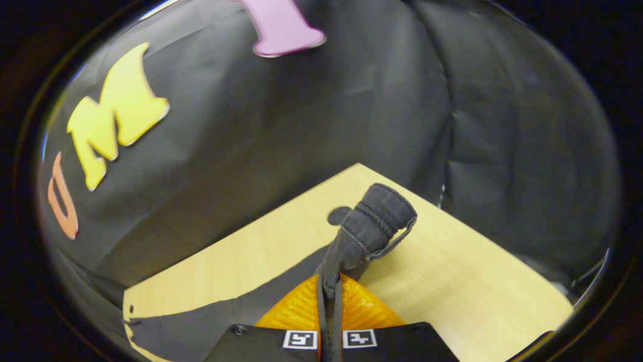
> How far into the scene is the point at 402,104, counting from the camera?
approx. 51.4 centimetres
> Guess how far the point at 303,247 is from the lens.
approx. 32.6 centimetres
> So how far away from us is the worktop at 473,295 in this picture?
approx. 14.1 centimetres
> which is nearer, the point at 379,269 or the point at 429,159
the point at 379,269
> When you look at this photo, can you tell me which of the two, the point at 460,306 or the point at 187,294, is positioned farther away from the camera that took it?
the point at 187,294
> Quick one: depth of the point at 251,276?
approx. 30.3 centimetres
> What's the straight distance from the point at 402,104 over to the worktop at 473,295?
approx. 55.6 centimetres
